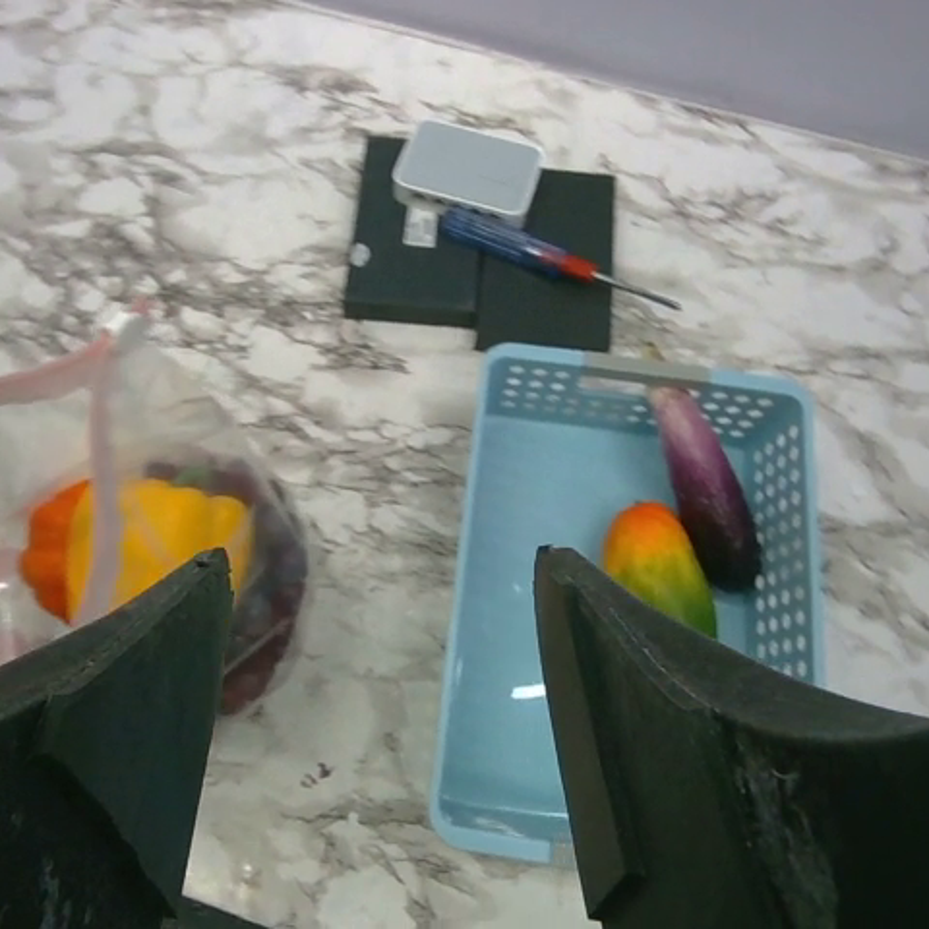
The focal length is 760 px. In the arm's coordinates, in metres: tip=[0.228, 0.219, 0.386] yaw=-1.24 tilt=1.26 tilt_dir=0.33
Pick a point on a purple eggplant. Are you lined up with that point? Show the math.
Purple eggplant: at (713, 508)
Where the gripper would land if it went straight down: (419, 718)
Gap right in the picture ≈ 0.189 m
Gap up in the picture ≈ 0.120 m
Picture right, in the arm's axes = (cos(yaw), sin(yaw)) = (cos(-1.24), sin(-1.24)) = (0.325, -0.946)
Picture up, in the arm's axes = (-sin(yaw), cos(yaw)) = (0.946, 0.325)
Move = gap right × picture right + gap up × picture up = 0.189 × (0.325, -0.946) + 0.120 × (0.946, 0.325) = (0.175, -0.140) m
New position = tip + move = (0.228, 0.219) + (0.175, -0.140) = (0.403, 0.079) m
Distance to move = √(0.175² + (-0.140)²) = 0.224 m
Lined up (within 0.02 m)? 0.224 ≥ 0.02, so no
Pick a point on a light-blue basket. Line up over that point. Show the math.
Light-blue basket: at (568, 440)
Where the gripper would land if it went straight down: (419, 718)
Gap right in the picture ≈ 0.111 m
Gap up in the picture ≈ 0.191 m
Picture right, in the arm's axes = (cos(yaw), sin(yaw)) = (cos(-1.24), sin(-1.24)) = (0.325, -0.946)
Picture up, in the arm's axes = (-sin(yaw), cos(yaw)) = (0.946, 0.325)
Move = gap right × picture right + gap up × picture up = 0.111 × (0.325, -0.946) + 0.191 × (0.946, 0.325) = (0.217, -0.043) m
New position = tip + move = (0.228, 0.219) + (0.217, -0.043) = (0.445, 0.176) m
Distance to move = √(0.217² + (-0.043)²) = 0.221 m
Lined up before moving (within 0.02 m)? 0.221 ≥ 0.02, so no
